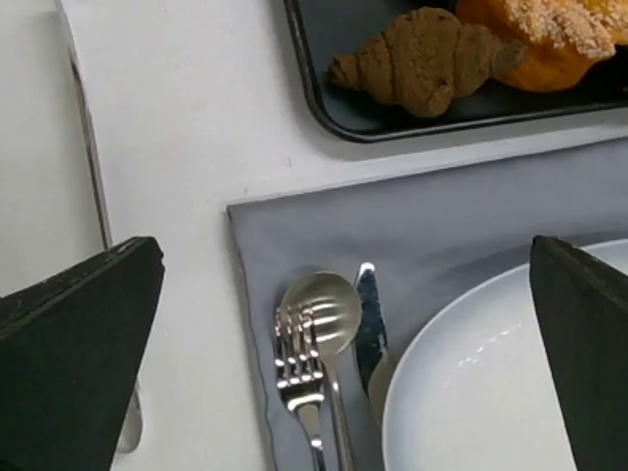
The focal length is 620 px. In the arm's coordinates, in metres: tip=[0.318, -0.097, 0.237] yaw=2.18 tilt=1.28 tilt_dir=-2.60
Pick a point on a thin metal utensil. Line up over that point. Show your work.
Thin metal utensil: at (299, 368)
Spot straight below the gripper: (268, 353)
Error right in the picture ≈ 0.018 m
Error up in the picture ≈ -0.008 m
Picture right, in the arm's axes = (cos(yaw), sin(yaw)) = (cos(2.18), sin(2.18)) = (-0.572, 0.820)
Picture up, in the arm's axes = (-sin(yaw), cos(yaw)) = (-0.820, -0.572)
Move = error right × picture right + error up × picture up = 0.018 × (-0.572, 0.820) + (-0.008) × (-0.820, -0.572) = (-0.004, 0.019) m
Goal = tip + move = (0.318, -0.097) + (-0.004, 0.019) = (0.314, -0.078) m
Distance to move = √((-0.004)² + 0.019²) = 0.019 m
Already lined up (within 0.02 m)? 0.019 < 0.02, so yes
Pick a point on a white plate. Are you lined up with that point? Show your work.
White plate: at (479, 459)
Spot straight below the gripper: (268, 353)
Error right in the picture ≈ 0.124 m
Error up in the picture ≈ -0.056 m
Picture right, in the arm's axes = (cos(yaw), sin(yaw)) = (cos(2.18), sin(2.18)) = (-0.572, 0.820)
Picture up, in the arm's axes = (-sin(yaw), cos(yaw)) = (-0.820, -0.572)
Move = error right × picture right + error up × picture up = 0.124 × (-0.572, 0.820) + (-0.056) × (-0.820, -0.572) = (-0.025, 0.134) m
Goal = tip + move = (0.318, -0.097) + (-0.025, 0.134) = (0.293, 0.037) m
Distance to move = √((-0.025)² + 0.134²) = 0.136 m
Lined up (within 0.02 m)? 0.136 ≥ 0.02, so no
